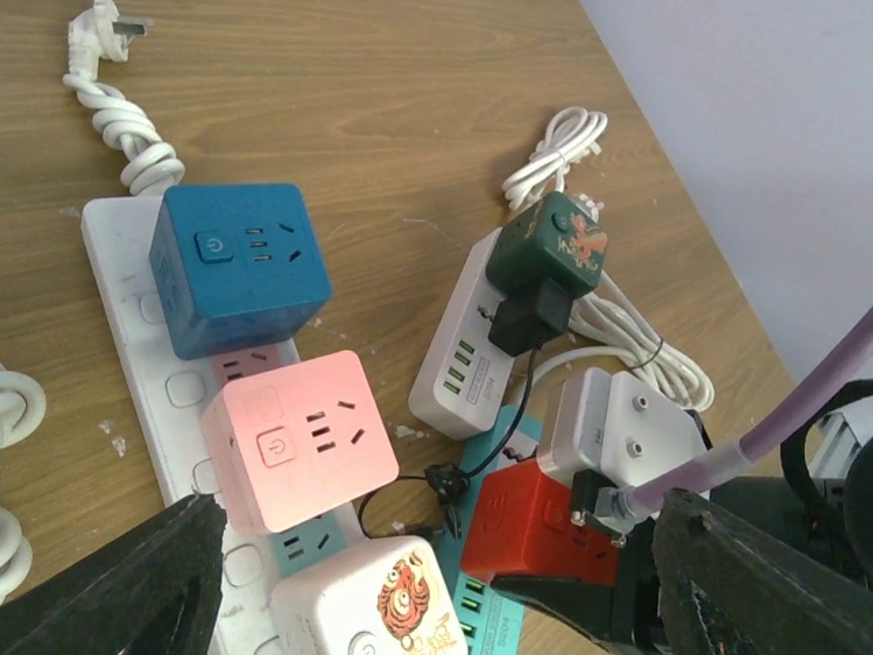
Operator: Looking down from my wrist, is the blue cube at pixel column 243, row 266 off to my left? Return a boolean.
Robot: True
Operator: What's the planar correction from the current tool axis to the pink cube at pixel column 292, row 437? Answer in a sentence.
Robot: Aligning the claw with the pink cube at pixel column 292, row 437 in the gripper's own frame takes 5.5 centimeters to the left and 5.3 centimeters down.
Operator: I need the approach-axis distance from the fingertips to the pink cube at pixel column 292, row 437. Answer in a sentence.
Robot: The axial distance from the jaws to the pink cube at pixel column 292, row 437 is 9.7 centimeters.
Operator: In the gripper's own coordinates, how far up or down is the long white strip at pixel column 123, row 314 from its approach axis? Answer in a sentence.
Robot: The TCP, moving up or down in the gripper frame to center on the long white strip at pixel column 123, row 314, needs to go 2.6 centimeters down.
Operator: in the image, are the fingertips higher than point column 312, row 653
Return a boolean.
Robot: True.
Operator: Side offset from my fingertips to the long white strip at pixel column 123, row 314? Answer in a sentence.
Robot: The off-center distance of the long white strip at pixel column 123, row 314 from the gripper centerline is 14.5 centimeters to the left.
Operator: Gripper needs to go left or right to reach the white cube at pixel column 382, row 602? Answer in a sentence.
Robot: To grasp the white cube at pixel column 382, row 602, the jaws have to slide left.
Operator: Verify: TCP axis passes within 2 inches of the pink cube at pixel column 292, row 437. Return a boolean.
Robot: False
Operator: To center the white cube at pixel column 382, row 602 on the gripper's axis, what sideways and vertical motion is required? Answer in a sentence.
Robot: The sideways and vertical offset from the gripper's axis to the white cube at pixel column 382, row 602 is 2.1 centimeters to the left and 10.8 centimeters down.
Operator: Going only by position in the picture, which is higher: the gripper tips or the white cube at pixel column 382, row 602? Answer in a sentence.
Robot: The gripper tips are higher in the picture.
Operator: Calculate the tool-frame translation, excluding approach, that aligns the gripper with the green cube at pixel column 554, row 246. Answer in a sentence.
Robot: The sideways and vertical offset from the gripper's axis to the green cube at pixel column 554, row 246 is 7.4 centimeters to the right and 2.3 centimeters down.
